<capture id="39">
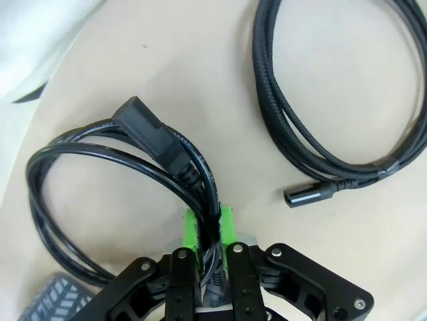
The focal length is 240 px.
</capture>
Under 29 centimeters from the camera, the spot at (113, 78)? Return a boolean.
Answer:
True
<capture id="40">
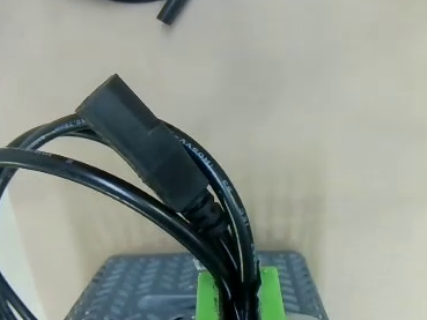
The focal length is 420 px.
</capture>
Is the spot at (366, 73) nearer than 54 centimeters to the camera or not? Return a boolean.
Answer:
True
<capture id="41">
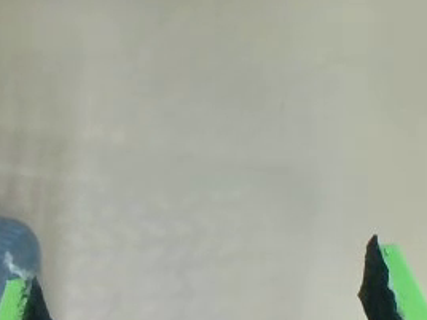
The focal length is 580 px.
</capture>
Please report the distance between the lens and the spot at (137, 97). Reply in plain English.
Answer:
32.3 centimeters from the camera.
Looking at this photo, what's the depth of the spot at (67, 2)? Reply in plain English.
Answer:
The camera is 31.2 centimeters from the spot at (67, 2).
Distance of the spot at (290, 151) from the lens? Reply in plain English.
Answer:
33.3 centimeters from the camera.
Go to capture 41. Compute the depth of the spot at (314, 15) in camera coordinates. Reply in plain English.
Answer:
I'd estimate 32.1 centimeters.
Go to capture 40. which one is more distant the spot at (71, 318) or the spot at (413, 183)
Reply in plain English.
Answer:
It's the spot at (413, 183).
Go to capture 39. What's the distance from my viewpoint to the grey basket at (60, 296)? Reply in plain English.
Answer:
Somewhere near 17.0 centimeters.
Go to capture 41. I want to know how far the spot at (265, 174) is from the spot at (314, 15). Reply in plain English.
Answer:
Estimated: 9.6 centimeters.
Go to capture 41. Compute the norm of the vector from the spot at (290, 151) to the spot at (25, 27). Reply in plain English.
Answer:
I get 16.9 centimeters.
